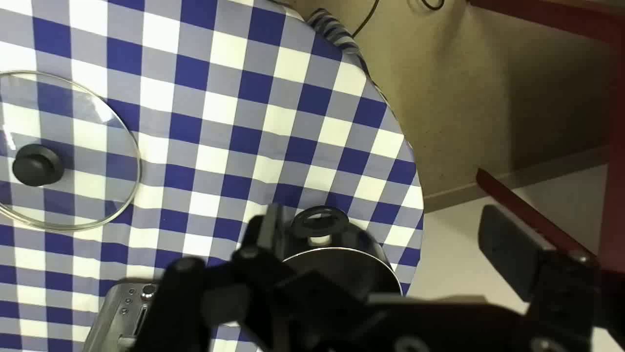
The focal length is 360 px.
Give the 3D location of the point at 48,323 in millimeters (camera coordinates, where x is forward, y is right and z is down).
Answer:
(654, -482, 266)

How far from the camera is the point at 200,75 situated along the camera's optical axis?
48.8 centimetres

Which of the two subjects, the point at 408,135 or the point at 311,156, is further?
the point at 408,135

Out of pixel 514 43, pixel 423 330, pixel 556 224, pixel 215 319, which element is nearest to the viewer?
pixel 423 330

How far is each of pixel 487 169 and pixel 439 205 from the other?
10.27 inches

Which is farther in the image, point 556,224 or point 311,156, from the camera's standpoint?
point 556,224

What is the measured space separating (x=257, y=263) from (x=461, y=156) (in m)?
1.437

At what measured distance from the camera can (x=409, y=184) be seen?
0.594 metres

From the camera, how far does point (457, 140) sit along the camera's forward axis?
4.530 feet

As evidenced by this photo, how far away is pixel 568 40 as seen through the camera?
1253mm

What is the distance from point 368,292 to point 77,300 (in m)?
0.517

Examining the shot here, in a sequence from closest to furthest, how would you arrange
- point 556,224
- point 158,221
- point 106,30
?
1. point 106,30
2. point 158,221
3. point 556,224

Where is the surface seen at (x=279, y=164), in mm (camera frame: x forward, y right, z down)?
(555, -53, -20)

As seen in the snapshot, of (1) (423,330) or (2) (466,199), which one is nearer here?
(1) (423,330)

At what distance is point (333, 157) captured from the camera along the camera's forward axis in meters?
0.559

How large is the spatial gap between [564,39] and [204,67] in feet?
4.333

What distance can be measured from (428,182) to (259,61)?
111.1 cm

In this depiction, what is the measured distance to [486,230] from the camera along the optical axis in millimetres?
156

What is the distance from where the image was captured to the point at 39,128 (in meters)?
0.499

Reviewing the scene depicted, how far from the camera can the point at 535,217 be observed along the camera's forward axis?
113.8 cm

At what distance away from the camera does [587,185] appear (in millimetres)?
1286

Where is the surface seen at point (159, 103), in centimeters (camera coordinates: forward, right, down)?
(50.0, -21.4, -10.3)

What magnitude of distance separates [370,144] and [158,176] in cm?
32.8
